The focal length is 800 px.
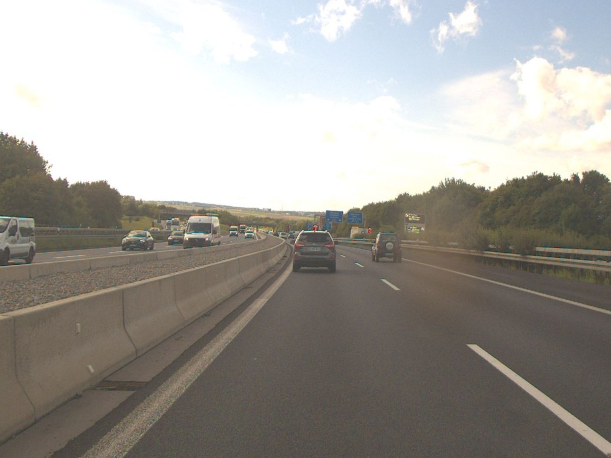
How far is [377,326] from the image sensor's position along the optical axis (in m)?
13.6

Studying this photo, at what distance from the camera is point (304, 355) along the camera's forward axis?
1047 centimetres

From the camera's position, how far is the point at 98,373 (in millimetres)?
8361

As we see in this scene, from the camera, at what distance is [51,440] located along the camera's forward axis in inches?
247

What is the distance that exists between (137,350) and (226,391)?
8.17 feet

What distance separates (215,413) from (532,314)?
10.4 metres

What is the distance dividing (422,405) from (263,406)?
4.73 ft

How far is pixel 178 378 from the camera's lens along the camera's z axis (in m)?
8.70

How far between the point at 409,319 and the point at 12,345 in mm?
9405

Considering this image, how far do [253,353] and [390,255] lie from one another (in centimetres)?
3726

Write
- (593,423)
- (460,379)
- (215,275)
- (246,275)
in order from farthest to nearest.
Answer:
(246,275) → (215,275) → (460,379) → (593,423)

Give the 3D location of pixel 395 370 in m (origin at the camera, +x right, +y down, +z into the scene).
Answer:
(1.04, 1.56, 9.26)

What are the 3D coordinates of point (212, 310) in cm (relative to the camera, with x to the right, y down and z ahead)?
(-191, 161, 1669)

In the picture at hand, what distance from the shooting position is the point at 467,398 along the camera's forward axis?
7715 mm

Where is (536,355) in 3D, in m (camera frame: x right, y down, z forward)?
(3.05, 1.60, 10.46)

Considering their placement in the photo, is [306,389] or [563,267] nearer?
[306,389]

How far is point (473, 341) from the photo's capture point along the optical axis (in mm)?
11847

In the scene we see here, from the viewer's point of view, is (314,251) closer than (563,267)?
Yes

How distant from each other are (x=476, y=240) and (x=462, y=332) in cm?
3737

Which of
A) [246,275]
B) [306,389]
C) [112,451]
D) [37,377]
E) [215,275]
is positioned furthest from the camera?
[246,275]

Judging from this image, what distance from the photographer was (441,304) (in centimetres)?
1832

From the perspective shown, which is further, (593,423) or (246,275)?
(246,275)

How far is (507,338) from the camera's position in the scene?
481 inches
